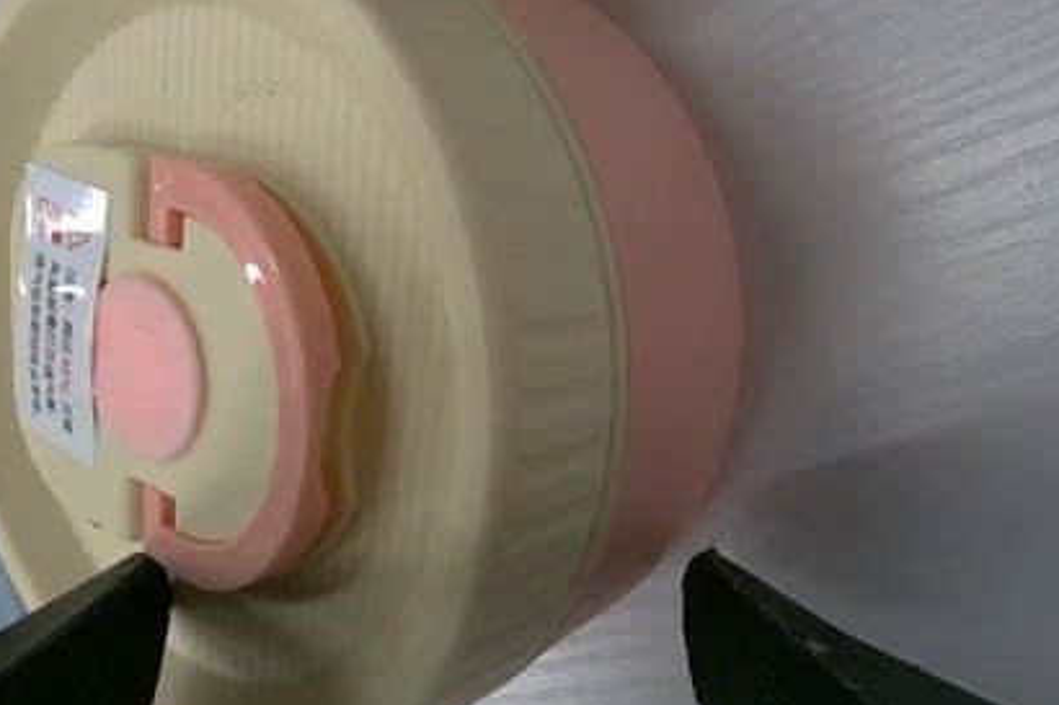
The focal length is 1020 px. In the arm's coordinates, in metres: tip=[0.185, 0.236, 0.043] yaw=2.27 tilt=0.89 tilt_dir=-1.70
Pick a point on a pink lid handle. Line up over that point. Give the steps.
Pink lid handle: pixel (300, 375)
Spot straight below the gripper: (418, 574)
Error right in the picture ≈ 0.009 m (measured parallel to the ground, though from here the point appears left of the landing spot)
Error up in the picture ≈ 0.036 m
Picture right, in the arm's axes = (cos(yaw), sin(yaw)) = (cos(2.27), sin(2.27)) = (-0.644, 0.765)
Picture up, in the arm's axes = (-sin(yaw), cos(yaw)) = (-0.765, -0.644)
Move = error right × picture right + error up × picture up = 0.009 × (-0.644, 0.765) + 0.036 × (-0.765, -0.644) = (-0.033, -0.016) m
Target = tip + move = (0.185, 0.236) + (-0.033, -0.016) = (0.152, 0.220) m
Distance to move = √((-0.033)² + (-0.016)²) = 0.037 m
Lined up already (within 0.02 m)? 0.037 ≥ 0.02, so no
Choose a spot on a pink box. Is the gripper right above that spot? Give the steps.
Pink box: pixel (471, 300)
Spot straight below the gripper: (418, 574)
Error right in the picture ≈ 0.030 m
Error up in the picture ≈ 0.045 m
Picture right, in the arm's axes = (cos(yaw), sin(yaw)) = (cos(2.27), sin(2.27)) = (-0.644, 0.765)
Picture up, in the arm's axes = (-sin(yaw), cos(yaw)) = (-0.765, -0.644)
Move = error right × picture right + error up × picture up = 0.030 × (-0.644, 0.765) + 0.045 × (-0.765, -0.644) = (-0.054, -0.006) m
Target = tip + move = (0.185, 0.236) + (-0.054, -0.006) = (0.131, 0.230) m
Distance to move = √((-0.054)² + (-0.006)²) = 0.054 m
Lined up (within 0.02 m)? 0.054 ≥ 0.02, so no
